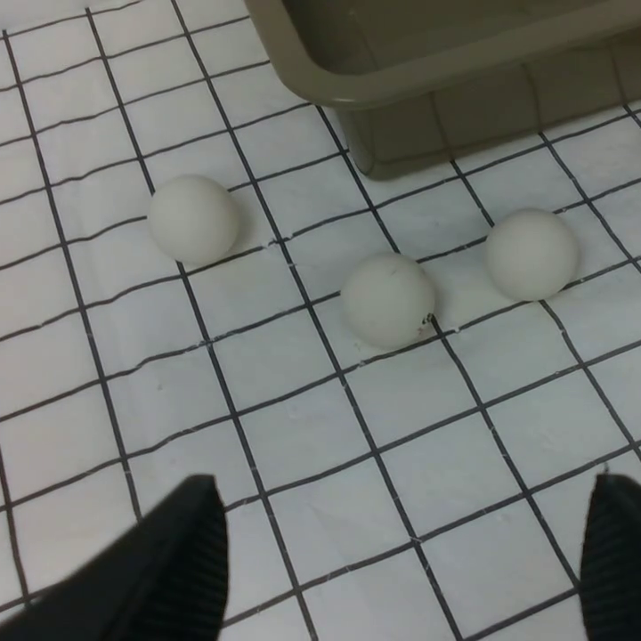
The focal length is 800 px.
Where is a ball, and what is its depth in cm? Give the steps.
Position in the image: (531, 241)
Endpoints: (485, 255), (579, 255)
Apparent size = 579 - 485 = 94 px
Physical size ≈ 4.0 cm
Depth = focal length × physical size / apparent size = 800 × 4.0 / 94 = 34.0 cm
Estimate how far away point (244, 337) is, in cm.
35.9
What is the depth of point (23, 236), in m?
0.393
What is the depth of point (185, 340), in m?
0.360
